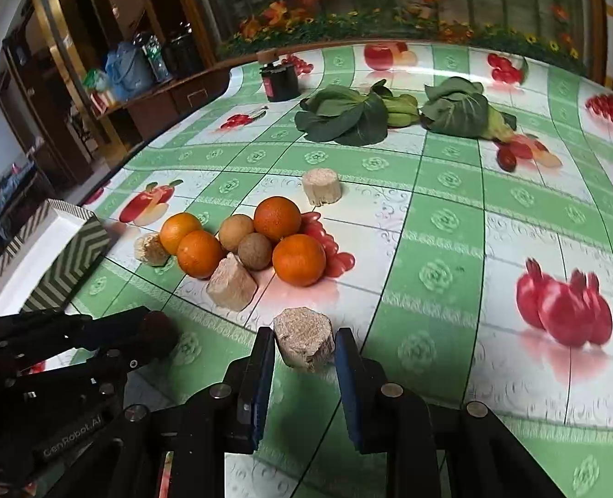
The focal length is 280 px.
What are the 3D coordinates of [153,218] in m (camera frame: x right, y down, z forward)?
(-0.157, -0.033, 0.262)

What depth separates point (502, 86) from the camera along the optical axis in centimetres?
30.6

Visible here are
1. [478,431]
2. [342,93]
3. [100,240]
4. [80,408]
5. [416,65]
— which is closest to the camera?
[478,431]

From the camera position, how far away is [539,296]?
0.131m

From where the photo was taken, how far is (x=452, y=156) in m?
0.235

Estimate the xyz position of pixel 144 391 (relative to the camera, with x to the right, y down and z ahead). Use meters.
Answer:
(-0.101, 0.087, 0.138)

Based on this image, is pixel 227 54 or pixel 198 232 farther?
pixel 227 54

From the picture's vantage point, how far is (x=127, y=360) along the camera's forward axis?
12.2cm

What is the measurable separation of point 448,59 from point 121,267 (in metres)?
0.519

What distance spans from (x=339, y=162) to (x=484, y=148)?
15.6 centimetres

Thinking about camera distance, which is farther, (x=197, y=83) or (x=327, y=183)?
(x=197, y=83)

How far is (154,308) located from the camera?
0.183m

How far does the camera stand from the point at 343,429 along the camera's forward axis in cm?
11.2

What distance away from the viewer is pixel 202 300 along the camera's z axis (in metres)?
0.179

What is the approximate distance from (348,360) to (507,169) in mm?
236

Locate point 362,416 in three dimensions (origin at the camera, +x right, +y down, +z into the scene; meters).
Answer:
(0.016, 0.047, 0.069)

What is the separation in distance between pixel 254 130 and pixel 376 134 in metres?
0.165

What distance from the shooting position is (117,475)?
0.122ft

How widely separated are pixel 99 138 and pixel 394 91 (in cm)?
236.0

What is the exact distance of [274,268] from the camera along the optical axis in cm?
16.8

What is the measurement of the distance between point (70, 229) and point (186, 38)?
129.6 cm

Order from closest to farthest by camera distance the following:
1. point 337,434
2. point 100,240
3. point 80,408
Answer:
point 80,408 < point 337,434 < point 100,240

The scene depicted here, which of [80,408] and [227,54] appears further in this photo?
[227,54]
